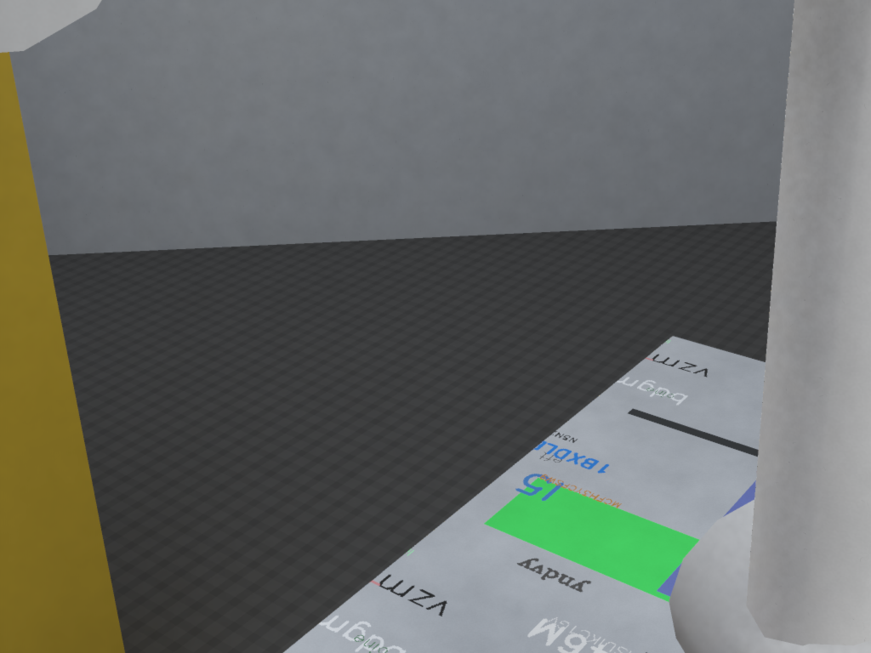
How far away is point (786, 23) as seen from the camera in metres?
2.960

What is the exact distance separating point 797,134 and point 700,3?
278.6 centimetres

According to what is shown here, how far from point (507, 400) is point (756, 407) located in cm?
155.3

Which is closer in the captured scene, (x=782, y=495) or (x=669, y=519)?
(x=782, y=495)

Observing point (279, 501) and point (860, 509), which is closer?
point (860, 509)

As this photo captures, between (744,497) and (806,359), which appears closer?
(806,359)

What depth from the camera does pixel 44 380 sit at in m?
1.269

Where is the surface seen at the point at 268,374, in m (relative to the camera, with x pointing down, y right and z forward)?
(0.102, -0.354, 2.527)

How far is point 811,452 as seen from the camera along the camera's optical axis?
32.9cm

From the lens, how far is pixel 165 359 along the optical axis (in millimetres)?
2603

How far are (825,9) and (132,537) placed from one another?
74.85 inches

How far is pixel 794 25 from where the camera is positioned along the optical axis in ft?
0.971

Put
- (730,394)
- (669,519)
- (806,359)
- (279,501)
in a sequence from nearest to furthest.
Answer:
1. (806,359)
2. (669,519)
3. (730,394)
4. (279,501)

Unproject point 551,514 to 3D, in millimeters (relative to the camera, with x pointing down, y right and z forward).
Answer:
(118, 73, 747)

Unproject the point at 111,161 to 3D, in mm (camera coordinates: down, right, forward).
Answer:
(-422, -825, 3036)

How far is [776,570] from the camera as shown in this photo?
0.356 metres

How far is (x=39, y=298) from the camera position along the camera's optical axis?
1.237 metres

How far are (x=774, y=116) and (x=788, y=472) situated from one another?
2896 mm

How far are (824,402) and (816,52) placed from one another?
93 mm

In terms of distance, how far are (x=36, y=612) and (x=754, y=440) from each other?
2.902 ft

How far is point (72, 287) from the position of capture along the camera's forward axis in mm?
2954

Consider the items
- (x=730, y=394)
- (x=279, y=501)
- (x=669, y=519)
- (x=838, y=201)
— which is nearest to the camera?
(x=838, y=201)

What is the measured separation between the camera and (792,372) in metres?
0.325
